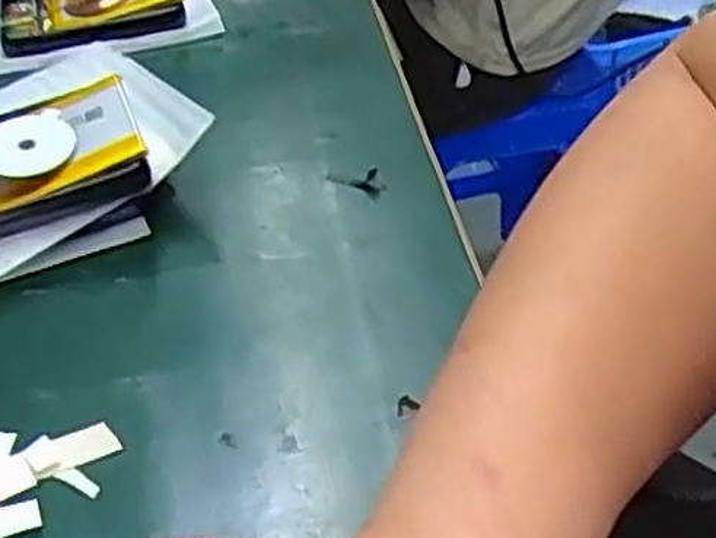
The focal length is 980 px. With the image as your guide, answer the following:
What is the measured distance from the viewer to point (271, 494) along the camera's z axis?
0.334 metres

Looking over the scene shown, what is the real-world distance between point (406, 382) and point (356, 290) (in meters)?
0.054

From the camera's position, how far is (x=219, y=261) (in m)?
0.426

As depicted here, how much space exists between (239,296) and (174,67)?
21.4 centimetres

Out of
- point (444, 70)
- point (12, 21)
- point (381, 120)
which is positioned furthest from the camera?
point (444, 70)

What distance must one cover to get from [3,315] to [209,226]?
0.336 feet

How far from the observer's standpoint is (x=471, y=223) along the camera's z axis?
1509 millimetres

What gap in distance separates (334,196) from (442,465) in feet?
0.730

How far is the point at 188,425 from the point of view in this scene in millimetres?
356

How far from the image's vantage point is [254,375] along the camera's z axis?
374 millimetres

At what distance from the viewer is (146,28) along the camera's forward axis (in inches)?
22.53

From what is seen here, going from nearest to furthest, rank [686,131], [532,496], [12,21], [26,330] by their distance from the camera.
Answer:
[532,496] → [686,131] → [26,330] → [12,21]

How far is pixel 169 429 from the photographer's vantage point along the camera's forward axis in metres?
0.355

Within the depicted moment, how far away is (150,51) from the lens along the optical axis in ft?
1.873

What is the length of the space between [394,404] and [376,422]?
0.010 meters

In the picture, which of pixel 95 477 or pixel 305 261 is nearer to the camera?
pixel 95 477

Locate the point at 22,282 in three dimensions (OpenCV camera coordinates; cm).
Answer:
(-14.3, 0.6, 41.4)

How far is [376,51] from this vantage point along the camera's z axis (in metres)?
0.559

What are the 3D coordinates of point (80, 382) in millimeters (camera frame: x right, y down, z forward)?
(-106, 43, 370)

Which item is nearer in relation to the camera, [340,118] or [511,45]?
[340,118]

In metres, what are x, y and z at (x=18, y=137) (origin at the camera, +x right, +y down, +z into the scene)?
(-0.150, -0.058, 0.428)

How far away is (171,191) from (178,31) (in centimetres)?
15.0

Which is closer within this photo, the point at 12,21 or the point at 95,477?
the point at 95,477
